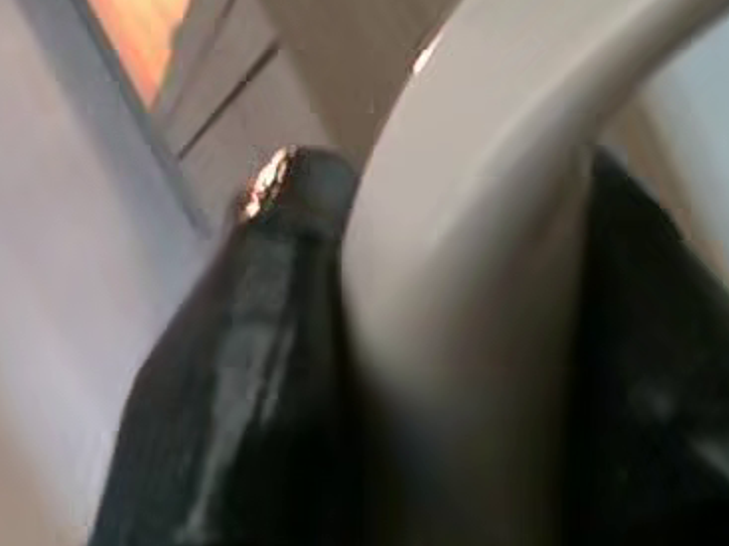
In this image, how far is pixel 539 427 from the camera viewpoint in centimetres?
6.8

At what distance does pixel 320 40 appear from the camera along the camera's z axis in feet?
2.94

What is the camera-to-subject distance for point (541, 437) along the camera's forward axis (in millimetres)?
68

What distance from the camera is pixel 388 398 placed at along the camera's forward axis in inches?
2.61

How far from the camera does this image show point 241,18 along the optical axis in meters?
0.98

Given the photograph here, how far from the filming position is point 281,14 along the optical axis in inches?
34.92

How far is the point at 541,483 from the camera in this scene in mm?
70

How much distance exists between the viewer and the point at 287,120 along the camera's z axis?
1.01 m

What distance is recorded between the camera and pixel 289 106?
0.97 m
